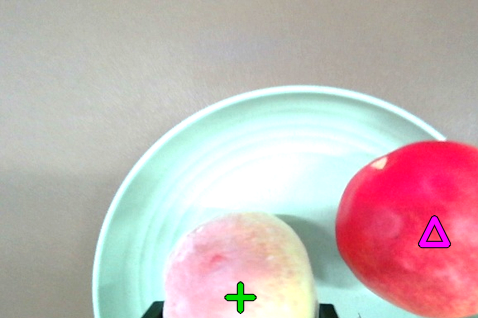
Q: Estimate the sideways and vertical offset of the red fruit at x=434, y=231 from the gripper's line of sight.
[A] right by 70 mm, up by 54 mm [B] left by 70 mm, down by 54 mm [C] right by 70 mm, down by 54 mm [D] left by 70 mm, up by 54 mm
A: [A] right by 70 mm, up by 54 mm
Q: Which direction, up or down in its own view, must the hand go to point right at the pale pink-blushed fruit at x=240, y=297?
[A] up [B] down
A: [A] up
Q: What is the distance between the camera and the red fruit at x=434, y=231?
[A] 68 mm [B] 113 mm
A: [B] 113 mm
